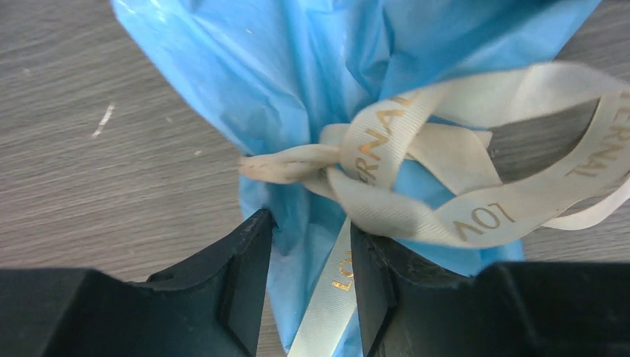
Question: Is the gap between the camera and the ribbon at pixel (386, 134) smaller than 29 centimeters? Reply YES or NO.
Answer: YES

Question: Compare the surface at (131, 188) with the bouquet at pixel (296, 74): which one is closer to the camera?
Answer: bouquet at pixel (296, 74)

Question: Depth of the surface at (537, 237) from the viewer, in cm? Leave out the unit.
Answer: 16.1

Question: How far does the surface at (569, 155) lie from the point of view of this shot, in cm? Leave out the unit.
Answer: 15.2

Question: Who's farther from the camera here, the surface at (79, 295) or the surface at (328, 273)?
Answer: surface at (328, 273)

Question: How far from the camera would you say the surface at (523, 186) is, in cm? Leave out the unit.
Answer: 14.3

Question: Give me the depth of the surface at (537, 204). In cm, please. Leave out the unit.
Answer: 13.5

